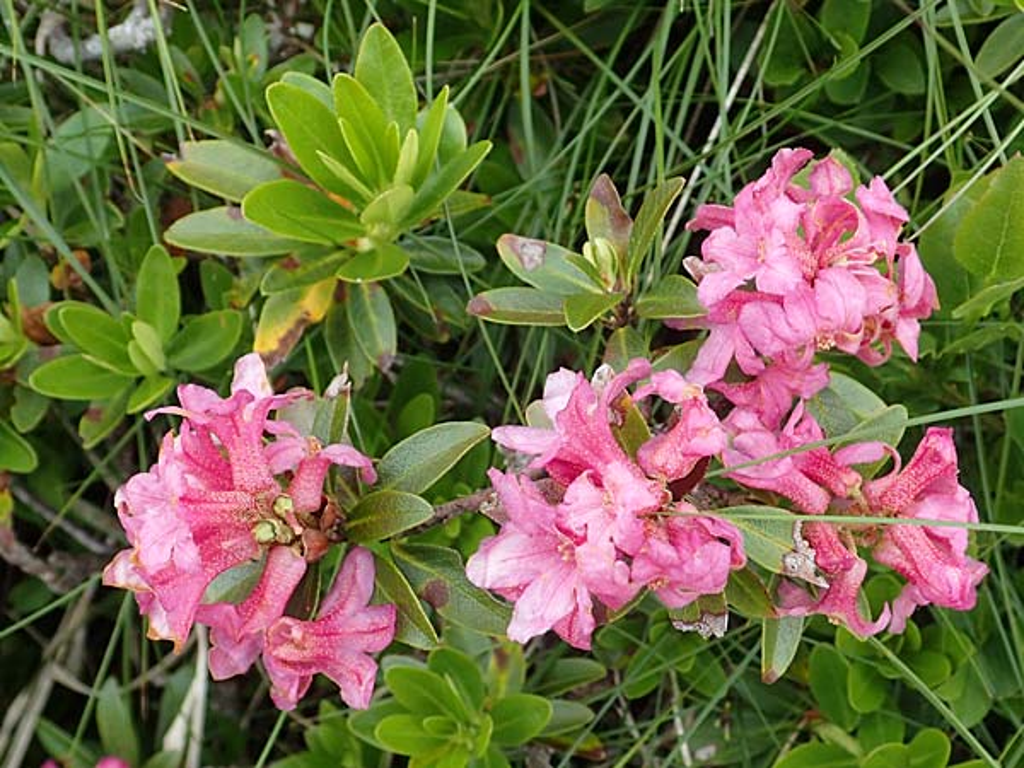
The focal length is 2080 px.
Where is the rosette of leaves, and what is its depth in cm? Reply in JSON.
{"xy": [337, 198], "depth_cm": 39.6}
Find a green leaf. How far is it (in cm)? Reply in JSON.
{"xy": [226, 234], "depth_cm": 39.9}
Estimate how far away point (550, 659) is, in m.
0.44
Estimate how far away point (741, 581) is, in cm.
33.3
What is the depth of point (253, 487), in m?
0.33
